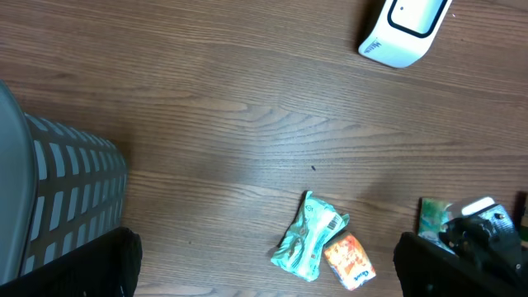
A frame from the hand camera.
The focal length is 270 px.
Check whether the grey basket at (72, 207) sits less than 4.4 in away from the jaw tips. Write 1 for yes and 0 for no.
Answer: 0
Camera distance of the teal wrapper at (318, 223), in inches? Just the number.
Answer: 15.6
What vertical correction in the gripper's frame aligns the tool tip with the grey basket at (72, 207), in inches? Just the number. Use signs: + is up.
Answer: -2.4
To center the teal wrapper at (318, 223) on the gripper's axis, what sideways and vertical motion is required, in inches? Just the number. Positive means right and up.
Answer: 3.0, -7.9
